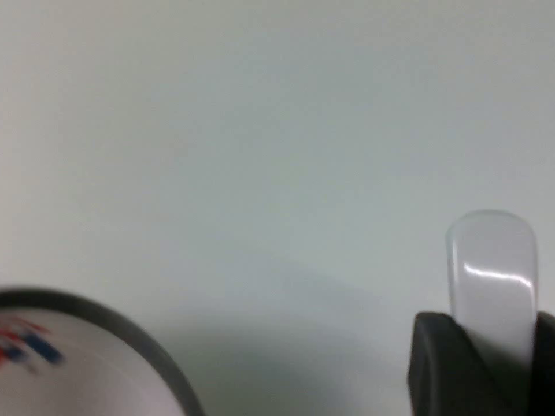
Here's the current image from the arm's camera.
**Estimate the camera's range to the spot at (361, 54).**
About 19.5 cm.

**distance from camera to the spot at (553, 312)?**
It's roughly 19.6 cm from the lens.

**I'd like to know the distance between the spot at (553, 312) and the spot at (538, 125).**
approx 7.1 cm

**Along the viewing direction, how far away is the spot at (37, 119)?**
19.6 cm.

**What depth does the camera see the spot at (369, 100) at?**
It's about 19.6 cm away.

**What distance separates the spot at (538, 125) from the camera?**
Looks like 19.6 cm.

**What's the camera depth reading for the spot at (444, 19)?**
About 19.4 cm from the camera.

